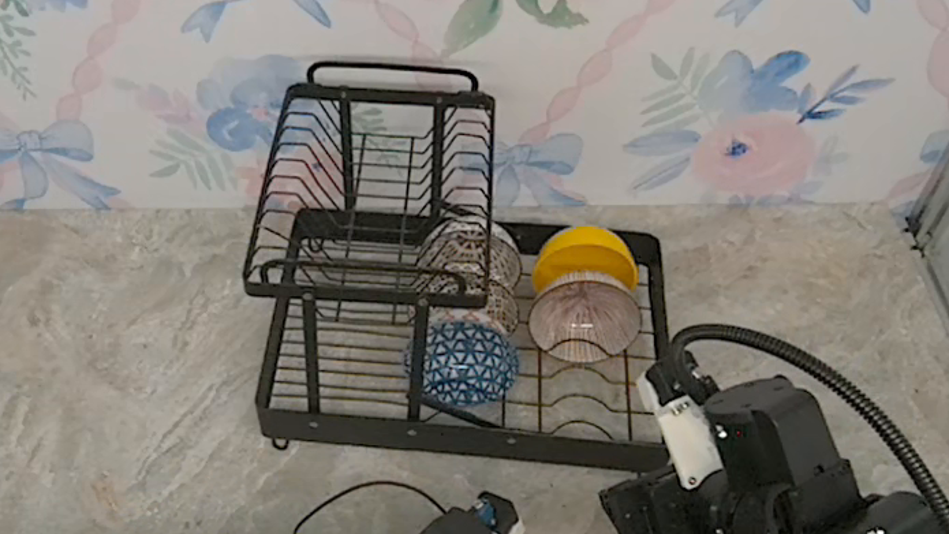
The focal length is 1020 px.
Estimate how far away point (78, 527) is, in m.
0.973
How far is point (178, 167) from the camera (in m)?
1.210
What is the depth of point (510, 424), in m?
1.038
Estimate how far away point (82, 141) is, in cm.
118.3
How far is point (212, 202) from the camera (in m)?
1.238
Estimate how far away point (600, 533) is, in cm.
97.1
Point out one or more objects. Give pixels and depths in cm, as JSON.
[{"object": "pink patterned bowl", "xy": [585, 317], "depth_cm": 109.8}, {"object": "white red patterned bowl", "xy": [482, 267], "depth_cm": 84.6}, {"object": "orange dotted patterned bowl", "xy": [486, 295], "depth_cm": 84.3}, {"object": "blue patterned bowl", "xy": [470, 365], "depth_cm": 105.7}, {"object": "yellow bowl", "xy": [578, 249], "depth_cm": 107.3}, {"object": "black wire dish rack", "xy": [402, 314], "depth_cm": 88.8}]
